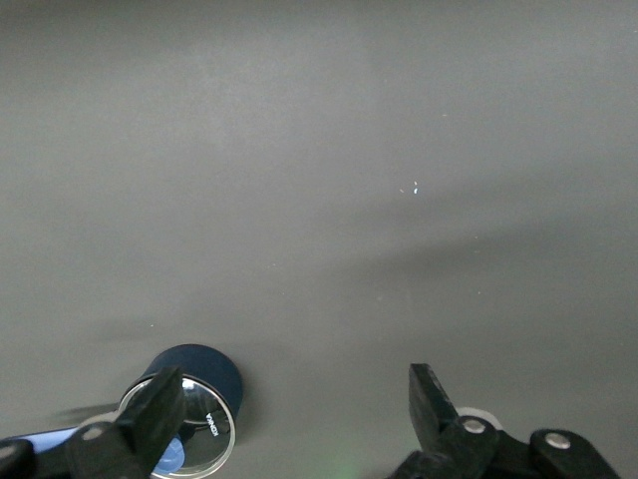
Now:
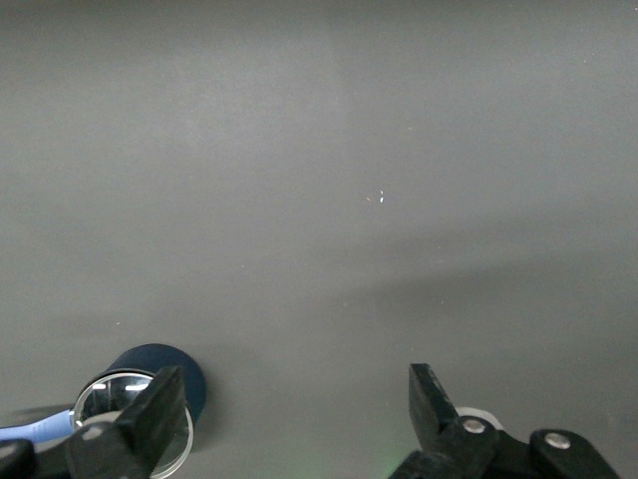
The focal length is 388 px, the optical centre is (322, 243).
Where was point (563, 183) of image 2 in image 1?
[608, 164]
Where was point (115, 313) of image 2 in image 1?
[148, 316]
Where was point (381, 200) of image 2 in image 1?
[415, 191]
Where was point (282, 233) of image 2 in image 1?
[314, 229]
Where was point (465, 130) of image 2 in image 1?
[503, 113]
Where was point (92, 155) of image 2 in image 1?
[115, 158]
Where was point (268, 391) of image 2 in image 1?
[305, 386]
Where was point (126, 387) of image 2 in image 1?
hidden
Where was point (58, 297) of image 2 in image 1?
[91, 302]
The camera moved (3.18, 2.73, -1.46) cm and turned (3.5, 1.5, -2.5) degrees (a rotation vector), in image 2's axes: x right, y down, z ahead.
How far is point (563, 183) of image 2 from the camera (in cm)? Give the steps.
Match in image 1: (608, 164)
Lens distortion: small
With the camera's turn undone = (608, 164) rotated by (-3.5, -1.5, 2.5) degrees = (593, 202)
Disparity in x = 593 - 563 = 30 px
Pixels from centre = 593 - 322 = 271 px
Depth = (focal length * move right - pixels from centre * move ahead) / disparity = (388 * 3.18 - 271 * (-1.46)) / 30 = (1233.84 - (-395.66)) / 30 = 1629.5 / 30 = 54.3 cm
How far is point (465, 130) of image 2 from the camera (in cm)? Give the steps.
Match in image 1: (503, 113)
Lens distortion: small
With the camera's turn undone = (503, 113) rotated by (-3.5, -1.5, 2.5) degrees = (493, 148)
Disparity in x = 493 - 465 = 28 px
Pixels from centre = 493 - 322 = 171 px
Depth = (focal length * move right - pixels from centre * move ahead) / disparity = (388 * 3.18 - 171 * (-1.46)) / 28 = (1233.84 - (-249.66)) / 28 = 1483.5 / 28 = 53.0 cm
